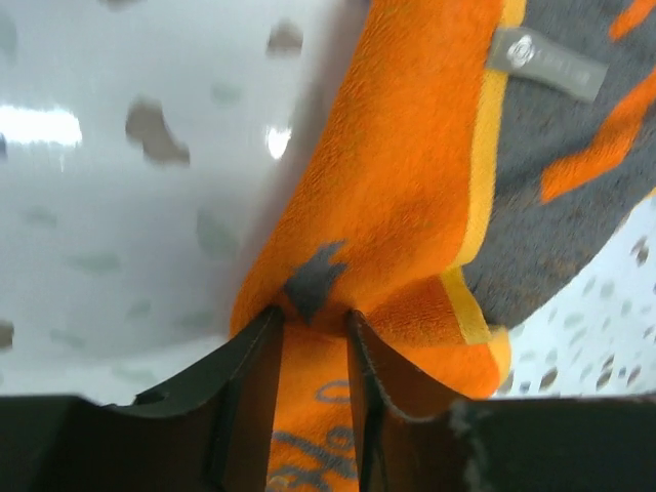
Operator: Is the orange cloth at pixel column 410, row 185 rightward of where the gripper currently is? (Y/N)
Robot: Y
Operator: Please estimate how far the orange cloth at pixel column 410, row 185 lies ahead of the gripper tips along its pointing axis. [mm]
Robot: about 25 mm
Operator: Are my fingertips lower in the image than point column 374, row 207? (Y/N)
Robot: Y
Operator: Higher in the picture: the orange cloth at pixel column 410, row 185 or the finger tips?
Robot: the orange cloth at pixel column 410, row 185
